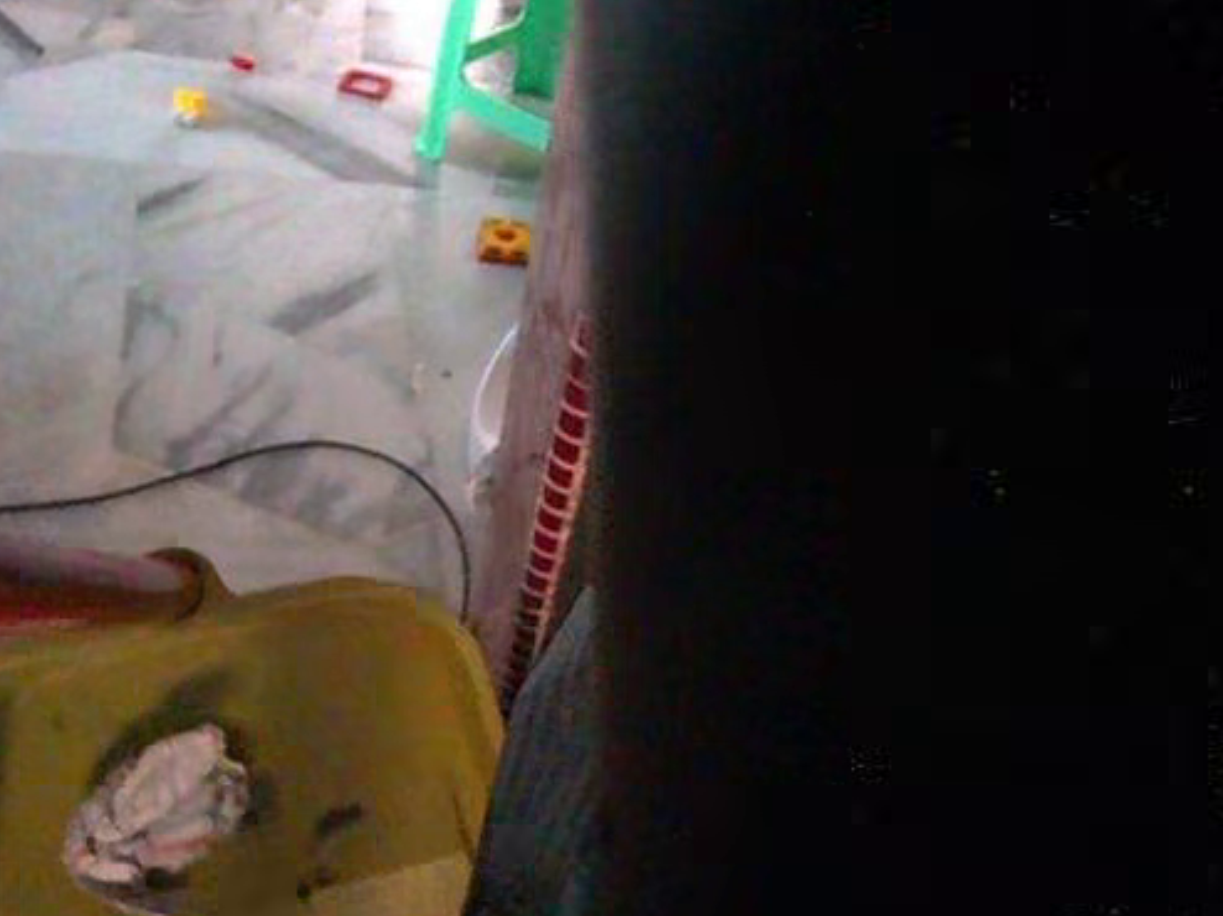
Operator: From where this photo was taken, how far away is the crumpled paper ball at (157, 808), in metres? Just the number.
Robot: 0.580
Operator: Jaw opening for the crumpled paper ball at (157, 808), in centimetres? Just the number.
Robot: 7.3
